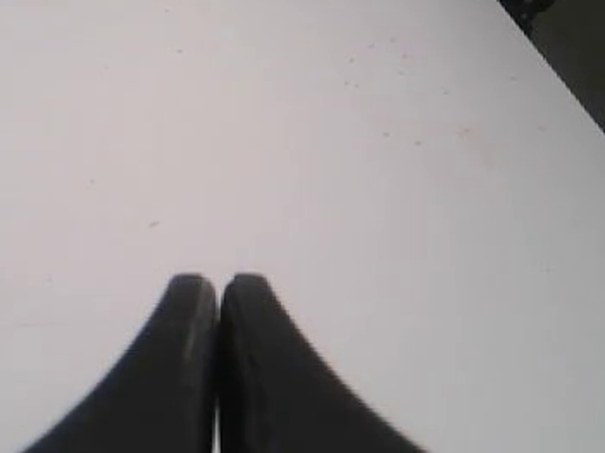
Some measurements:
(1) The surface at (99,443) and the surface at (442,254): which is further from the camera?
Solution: The surface at (442,254).
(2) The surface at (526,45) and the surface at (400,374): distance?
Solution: Around 0.350 m.
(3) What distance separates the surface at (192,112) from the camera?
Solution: Around 0.501 m.
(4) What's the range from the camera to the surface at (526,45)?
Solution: Around 0.630 m.
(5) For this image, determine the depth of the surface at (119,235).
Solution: Around 0.407 m.
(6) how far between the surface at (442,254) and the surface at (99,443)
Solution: Around 0.363 m.
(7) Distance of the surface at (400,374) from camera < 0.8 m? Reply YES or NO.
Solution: YES.
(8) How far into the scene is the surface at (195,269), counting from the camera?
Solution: Around 0.394 m.
